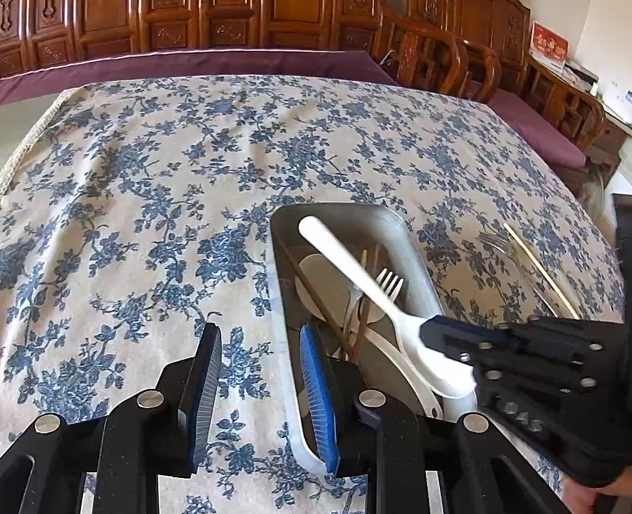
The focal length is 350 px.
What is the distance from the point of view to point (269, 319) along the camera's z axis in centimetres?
27.7

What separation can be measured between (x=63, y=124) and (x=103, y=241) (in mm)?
287

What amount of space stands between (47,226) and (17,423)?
21.7cm

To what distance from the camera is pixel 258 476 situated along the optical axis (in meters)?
0.193

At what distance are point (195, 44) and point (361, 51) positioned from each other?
634 millimetres

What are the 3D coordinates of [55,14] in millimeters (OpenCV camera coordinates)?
(-925, -918, 770)

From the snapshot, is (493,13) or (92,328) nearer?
(92,328)

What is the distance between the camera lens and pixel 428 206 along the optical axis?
16.44 inches

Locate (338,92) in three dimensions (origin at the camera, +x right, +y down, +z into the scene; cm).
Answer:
(5.2, -31.2, 60.9)

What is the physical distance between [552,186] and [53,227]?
2.601 ft

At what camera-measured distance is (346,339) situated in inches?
10.14

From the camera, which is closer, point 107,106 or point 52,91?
point 107,106

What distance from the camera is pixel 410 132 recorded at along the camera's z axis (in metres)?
0.546

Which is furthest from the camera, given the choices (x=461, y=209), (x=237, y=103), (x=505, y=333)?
(x=237, y=103)

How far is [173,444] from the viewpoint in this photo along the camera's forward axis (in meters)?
0.063

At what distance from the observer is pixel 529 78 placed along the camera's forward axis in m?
1.290

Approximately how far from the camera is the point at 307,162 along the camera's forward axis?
0.431 m

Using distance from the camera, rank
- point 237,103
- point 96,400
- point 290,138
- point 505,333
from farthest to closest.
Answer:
point 237,103
point 290,138
point 96,400
point 505,333

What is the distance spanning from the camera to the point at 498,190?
0.484 m

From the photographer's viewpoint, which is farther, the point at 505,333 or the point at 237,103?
the point at 237,103

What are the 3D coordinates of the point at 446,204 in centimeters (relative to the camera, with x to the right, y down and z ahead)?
(17.2, -6.6, 42.8)

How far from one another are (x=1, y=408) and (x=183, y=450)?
0.249 m

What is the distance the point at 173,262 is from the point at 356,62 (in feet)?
3.559
